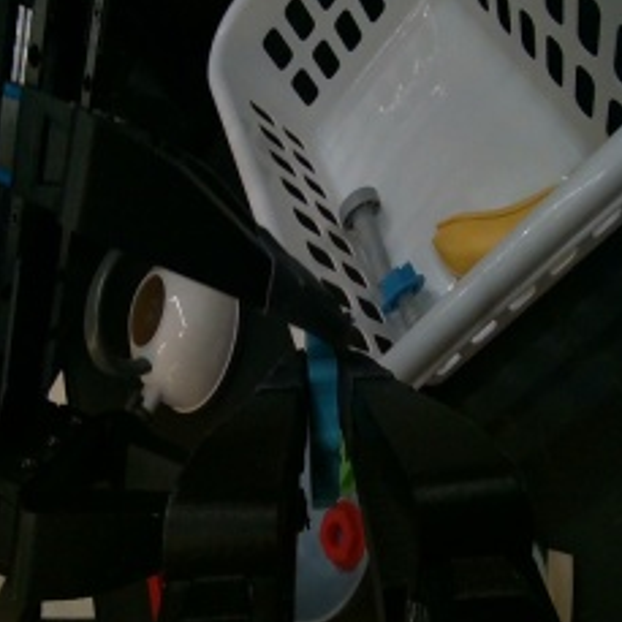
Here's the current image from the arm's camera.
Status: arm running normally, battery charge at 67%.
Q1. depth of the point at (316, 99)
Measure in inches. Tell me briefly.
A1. Estimated at 15.0 inches.

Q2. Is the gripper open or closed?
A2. Mostly closed, with a narrow gap

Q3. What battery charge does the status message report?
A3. The battery charge is reported as 67%.

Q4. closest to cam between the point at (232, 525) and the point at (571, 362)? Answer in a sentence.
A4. It looks like the point at (232, 525) is nearer.

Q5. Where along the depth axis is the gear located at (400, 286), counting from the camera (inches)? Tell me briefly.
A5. About 11.4 inches from the camera.

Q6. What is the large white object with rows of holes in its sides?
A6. It is a plastic basket.

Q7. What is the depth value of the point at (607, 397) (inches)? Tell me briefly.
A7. 9.2 inches.

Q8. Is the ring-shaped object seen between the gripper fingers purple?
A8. No, it is red.

